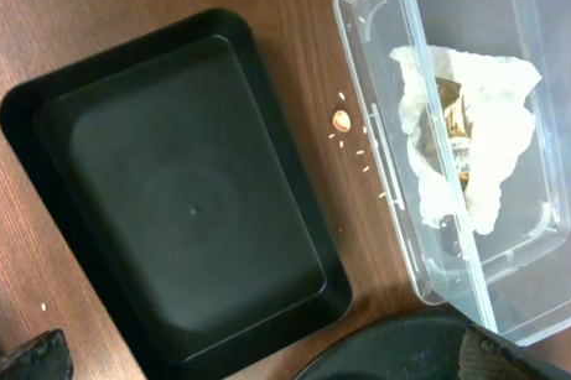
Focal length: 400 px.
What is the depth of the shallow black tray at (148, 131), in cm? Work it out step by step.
Real span ≈ 28.1 cm
Edge pixels: (114, 49), (241, 367)
Span in the image = sqrt((241 - 114)^2 + (367 - 49)^2) = 342 px
Distance from the camera = focal length * real span / span in the image = 400 * 28.1 / 342 = 32.9 cm
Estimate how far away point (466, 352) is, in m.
0.093
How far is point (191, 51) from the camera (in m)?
0.323
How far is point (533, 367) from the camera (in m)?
0.071
